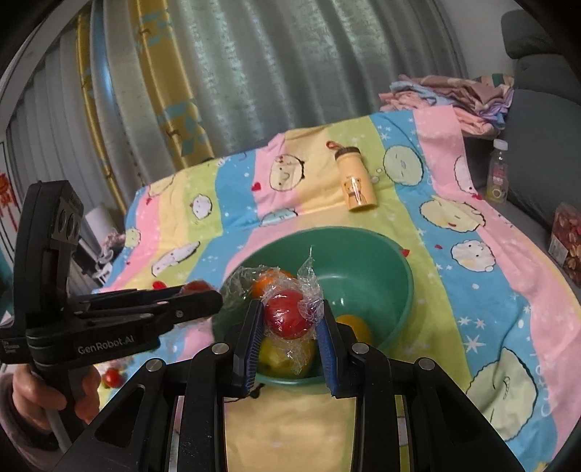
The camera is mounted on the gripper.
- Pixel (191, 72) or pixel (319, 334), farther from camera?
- Pixel (191, 72).
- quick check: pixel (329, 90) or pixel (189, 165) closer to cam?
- Pixel (329, 90).
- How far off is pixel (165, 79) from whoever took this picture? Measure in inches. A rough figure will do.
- 30 inches.
